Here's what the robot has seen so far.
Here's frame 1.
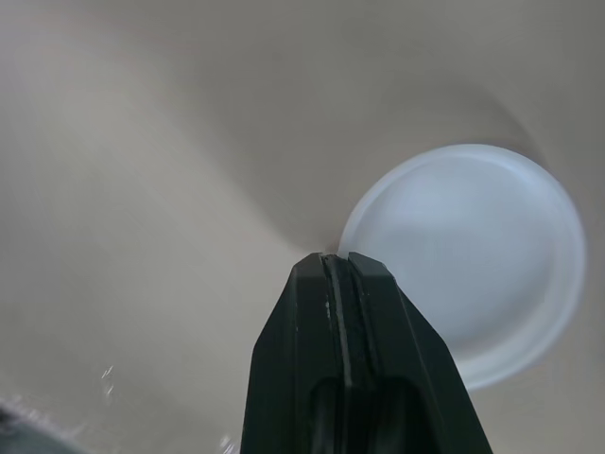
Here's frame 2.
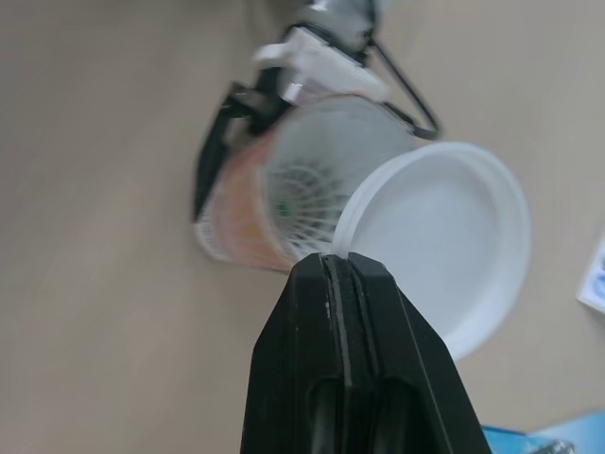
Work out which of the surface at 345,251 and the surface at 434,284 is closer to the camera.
The surface at 345,251.

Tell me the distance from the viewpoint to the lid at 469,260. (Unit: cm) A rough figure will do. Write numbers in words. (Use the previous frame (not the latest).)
Ten centimetres.

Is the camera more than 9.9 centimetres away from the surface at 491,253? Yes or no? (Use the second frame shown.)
Yes.

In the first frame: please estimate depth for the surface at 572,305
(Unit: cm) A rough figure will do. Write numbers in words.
Nine centimetres.

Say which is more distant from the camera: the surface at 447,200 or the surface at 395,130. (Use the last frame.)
The surface at 395,130.

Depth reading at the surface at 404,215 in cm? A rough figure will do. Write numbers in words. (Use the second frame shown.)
Twelve centimetres.

